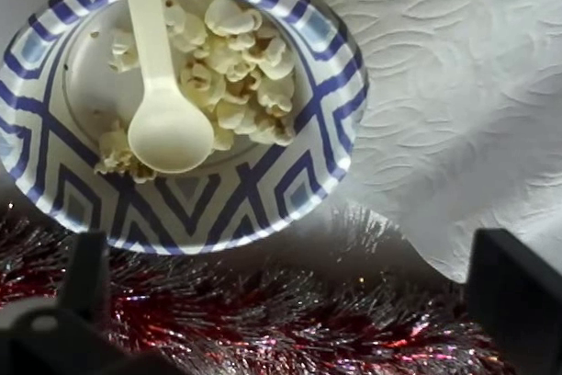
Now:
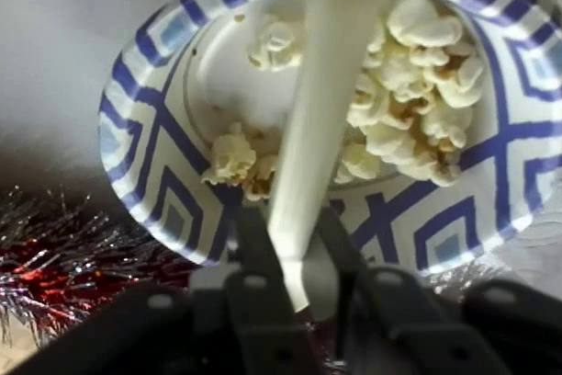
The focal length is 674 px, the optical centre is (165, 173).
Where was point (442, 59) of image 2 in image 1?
[250, 42]
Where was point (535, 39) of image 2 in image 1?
[295, 13]
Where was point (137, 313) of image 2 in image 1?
on the gripper
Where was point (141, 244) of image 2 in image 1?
[62, 238]
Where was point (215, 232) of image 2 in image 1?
[114, 214]
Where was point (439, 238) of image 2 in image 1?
[292, 189]
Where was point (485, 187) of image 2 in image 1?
[315, 140]
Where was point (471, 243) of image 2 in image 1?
[314, 187]
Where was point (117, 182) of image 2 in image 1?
[19, 180]
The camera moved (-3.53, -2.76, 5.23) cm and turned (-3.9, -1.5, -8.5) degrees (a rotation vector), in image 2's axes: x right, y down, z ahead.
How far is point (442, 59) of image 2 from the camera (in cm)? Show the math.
Match in image 1: (250, 42)
Lens distortion: small
Without the rotation = (250, 42) rotated by (3.9, 1.5, 8.5) degrees = (292, 9)
Disparity in x = 292 − 442 = -150 px
Pixels from centre = 292 − 165 = 127 px
Depth = (focal length × move right − pixels from centre × move ahead) ÷ disparity = (674 × (-3.53) − 127 × 5.23) ÷ (-150) = (-2379.22 − 664.21) ÷ (-150) = -3043.43 ÷ (-150) = 20.3 cm
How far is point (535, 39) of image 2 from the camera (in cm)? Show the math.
Match in image 1: (295, 13)
Lens distortion: small
Without the rotation = (295, 13) rotated by (3.9, 1.5, 8.5) degrees = (342, -14)
Disparity in x = 342 − 535 = -193 px
Pixels from centre = 342 − 165 = 177 px
Depth = (focal length × move right − pixels from centre × move ahead) ÷ disparity = (674 × (-3.53) − 177 × 5.23) ÷ (-193) = (-2379.22 − 925.71) ÷ (-193) = -3304.93 ÷ (-193) = 17.1 cm
